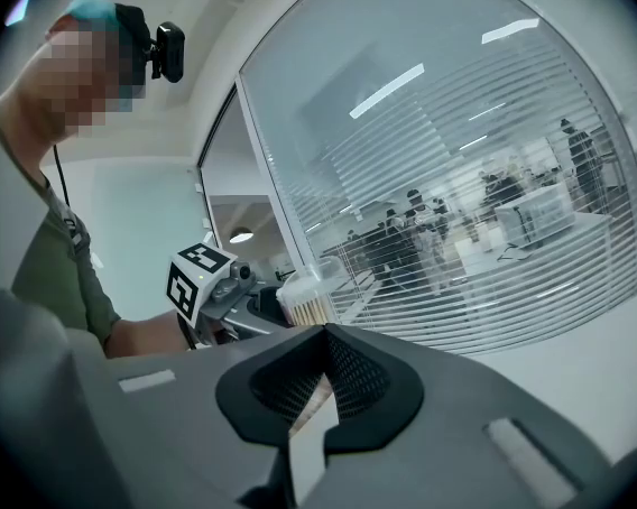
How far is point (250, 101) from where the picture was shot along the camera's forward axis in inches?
24.70

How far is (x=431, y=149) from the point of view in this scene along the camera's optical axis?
0.309 metres

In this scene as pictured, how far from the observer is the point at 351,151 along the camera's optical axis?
426 mm

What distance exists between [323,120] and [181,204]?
132.0 cm

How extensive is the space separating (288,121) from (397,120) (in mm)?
401

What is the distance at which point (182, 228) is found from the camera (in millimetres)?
1113

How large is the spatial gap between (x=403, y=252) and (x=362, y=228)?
0.131 m

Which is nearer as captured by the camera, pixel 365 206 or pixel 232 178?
pixel 365 206

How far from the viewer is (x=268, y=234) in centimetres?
370.9

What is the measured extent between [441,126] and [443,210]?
205mm

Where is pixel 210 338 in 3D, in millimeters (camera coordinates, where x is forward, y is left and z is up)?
(177, 131, -102)

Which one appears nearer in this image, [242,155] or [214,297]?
[214,297]

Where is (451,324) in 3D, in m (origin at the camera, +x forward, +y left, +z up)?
(0.367, -0.354, -0.195)

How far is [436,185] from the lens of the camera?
326 mm

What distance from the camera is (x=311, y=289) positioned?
0.174 m

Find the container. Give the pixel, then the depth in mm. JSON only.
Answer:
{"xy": [305, 299], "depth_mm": 172}

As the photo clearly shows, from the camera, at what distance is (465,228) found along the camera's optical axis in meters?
0.309
